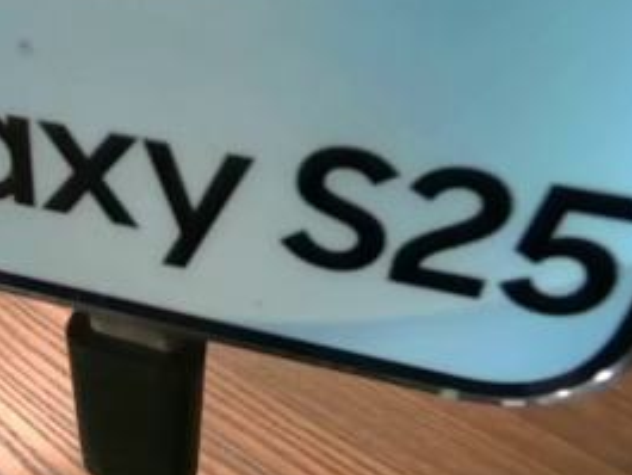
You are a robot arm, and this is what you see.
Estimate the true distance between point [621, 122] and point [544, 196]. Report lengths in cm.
0.5

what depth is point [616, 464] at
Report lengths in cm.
33.0

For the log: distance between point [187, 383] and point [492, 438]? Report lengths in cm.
28.6

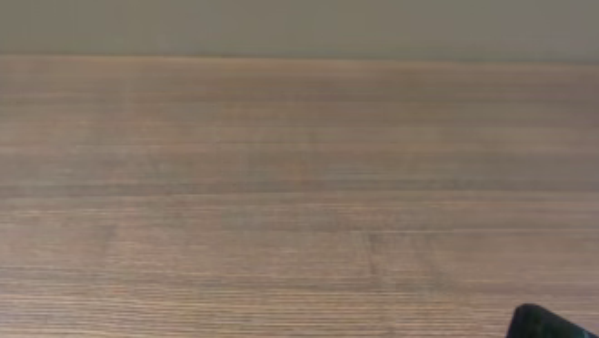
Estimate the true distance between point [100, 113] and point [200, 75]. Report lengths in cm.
11.7

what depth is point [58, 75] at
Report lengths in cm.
56.6

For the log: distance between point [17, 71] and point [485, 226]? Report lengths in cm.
46.2

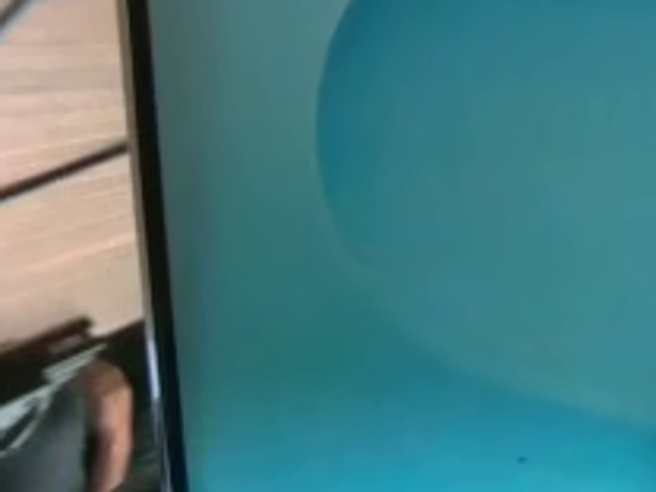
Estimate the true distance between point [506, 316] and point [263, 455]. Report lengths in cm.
2.5

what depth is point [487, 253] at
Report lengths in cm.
8.1

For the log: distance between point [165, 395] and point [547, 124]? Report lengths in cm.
4.1

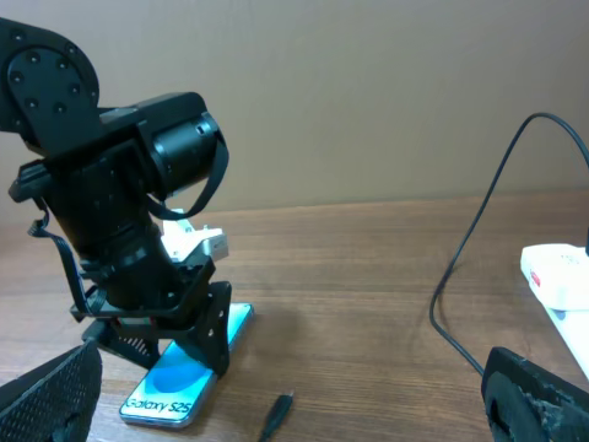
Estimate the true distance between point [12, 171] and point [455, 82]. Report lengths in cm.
83.1

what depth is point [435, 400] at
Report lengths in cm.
29.3

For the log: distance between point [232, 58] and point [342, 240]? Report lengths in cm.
31.3

